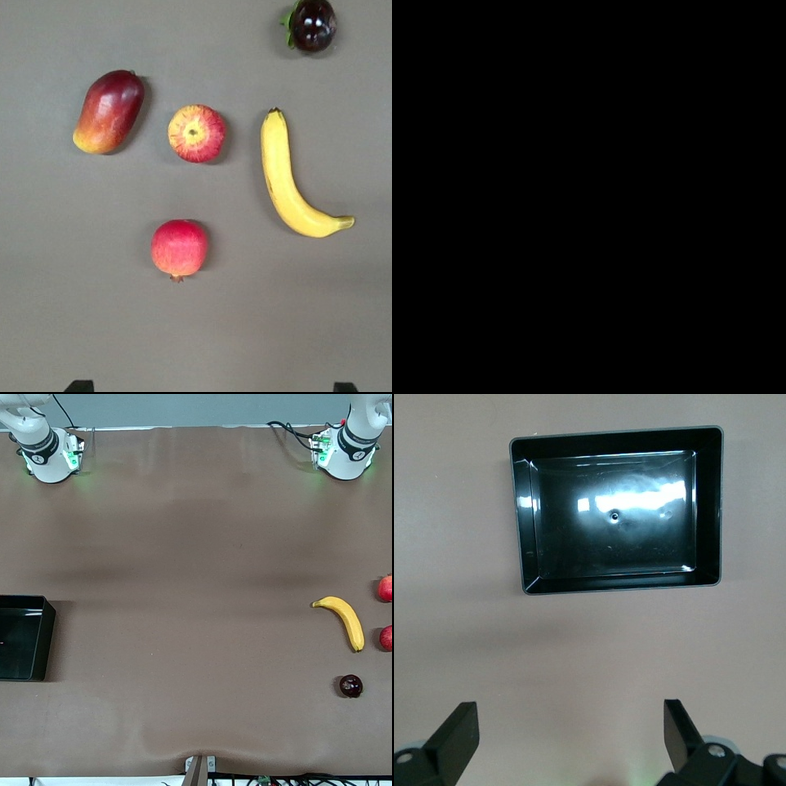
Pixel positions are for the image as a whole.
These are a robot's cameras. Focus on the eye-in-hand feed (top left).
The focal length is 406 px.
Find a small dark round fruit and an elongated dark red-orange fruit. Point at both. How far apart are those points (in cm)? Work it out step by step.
Small dark round fruit: pixel (313, 24), depth ≈ 47.6 cm
Elongated dark red-orange fruit: pixel (108, 112), depth ≈ 50.8 cm
Offset in the image plane ≈ 27.0 cm
Depth offset = 50.8 - 47.6 = 3.2 cm
Total distance = √(offset in the image plane² + depth offset²) = √(27.0² + 3.2²) = 27.2 cm
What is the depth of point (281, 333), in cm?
62.7
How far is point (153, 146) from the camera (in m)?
0.570
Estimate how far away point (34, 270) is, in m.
0.625
